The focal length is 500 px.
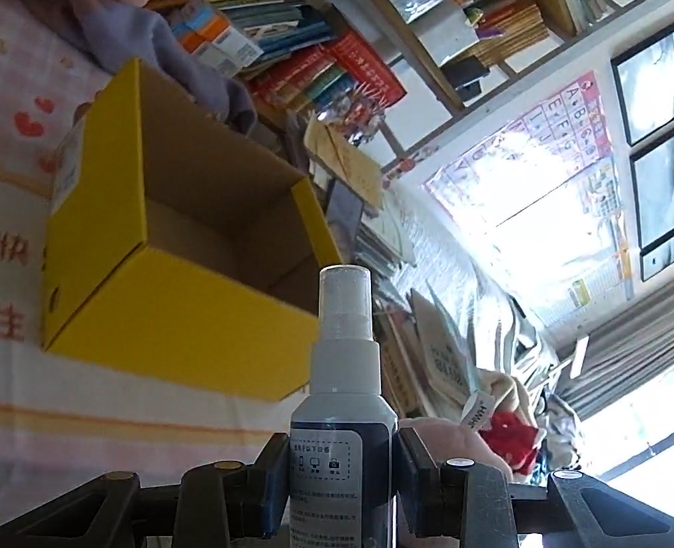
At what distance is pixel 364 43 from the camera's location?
0.900 metres

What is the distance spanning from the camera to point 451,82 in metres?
0.895

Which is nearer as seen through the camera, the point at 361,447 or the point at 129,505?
the point at 129,505

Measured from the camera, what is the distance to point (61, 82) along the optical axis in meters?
0.460

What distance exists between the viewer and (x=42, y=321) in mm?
293

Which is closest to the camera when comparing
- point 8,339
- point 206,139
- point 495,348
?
point 8,339

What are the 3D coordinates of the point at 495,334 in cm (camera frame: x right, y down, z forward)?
(67.2, 25.0, 203.0)

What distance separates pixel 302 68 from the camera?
2.834ft

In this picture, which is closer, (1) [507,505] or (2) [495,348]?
(1) [507,505]

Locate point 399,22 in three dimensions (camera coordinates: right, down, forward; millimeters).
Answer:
(101, -421, 751)

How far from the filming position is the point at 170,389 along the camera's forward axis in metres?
0.361

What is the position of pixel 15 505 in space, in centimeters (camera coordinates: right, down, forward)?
(-18.2, 12.4, 21.4)

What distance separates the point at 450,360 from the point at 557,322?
2.555 m

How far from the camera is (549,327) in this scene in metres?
2.990

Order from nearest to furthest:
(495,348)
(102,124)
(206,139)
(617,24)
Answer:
(102,124)
(206,139)
(617,24)
(495,348)

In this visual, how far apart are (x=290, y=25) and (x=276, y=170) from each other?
0.425 meters

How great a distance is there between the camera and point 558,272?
2.387m

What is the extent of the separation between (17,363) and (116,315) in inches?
2.91

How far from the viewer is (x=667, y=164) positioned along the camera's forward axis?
73.47 inches

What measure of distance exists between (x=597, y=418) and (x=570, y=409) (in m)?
0.486

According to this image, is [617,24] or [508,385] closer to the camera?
[617,24]

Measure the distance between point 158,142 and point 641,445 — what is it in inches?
159.57

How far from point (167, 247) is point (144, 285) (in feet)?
0.680
